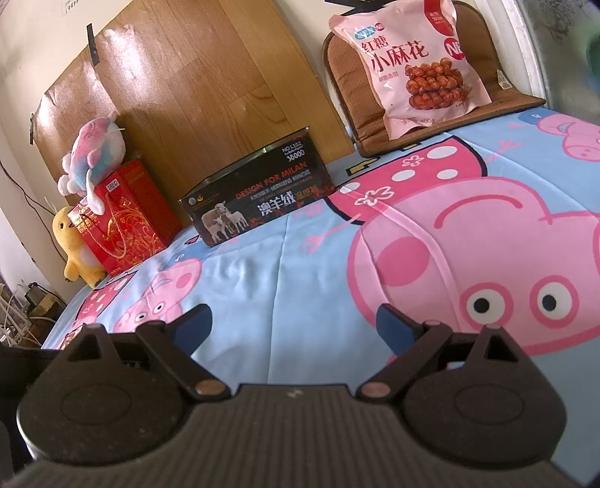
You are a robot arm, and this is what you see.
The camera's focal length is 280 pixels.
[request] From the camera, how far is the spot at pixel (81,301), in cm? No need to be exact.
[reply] 53
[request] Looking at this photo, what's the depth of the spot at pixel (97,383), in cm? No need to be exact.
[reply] 5
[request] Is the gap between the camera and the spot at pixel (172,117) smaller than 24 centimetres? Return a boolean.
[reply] False
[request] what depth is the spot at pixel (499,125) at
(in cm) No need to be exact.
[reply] 28
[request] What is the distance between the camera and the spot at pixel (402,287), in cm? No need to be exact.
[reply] 17
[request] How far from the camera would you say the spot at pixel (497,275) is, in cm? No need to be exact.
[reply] 13
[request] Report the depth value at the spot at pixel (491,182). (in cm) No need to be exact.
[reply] 20
